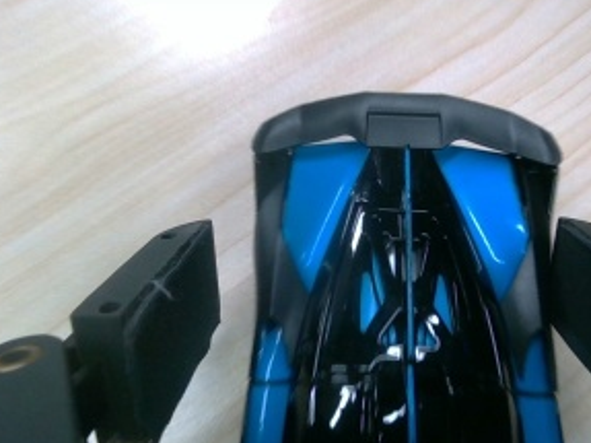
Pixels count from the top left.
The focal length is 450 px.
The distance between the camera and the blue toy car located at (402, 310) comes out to 7.4 centimetres.
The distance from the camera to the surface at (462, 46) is 15.0 centimetres.
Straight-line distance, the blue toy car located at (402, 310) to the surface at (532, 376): 2.4 centimetres.
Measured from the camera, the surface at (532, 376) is 7.1 centimetres away.
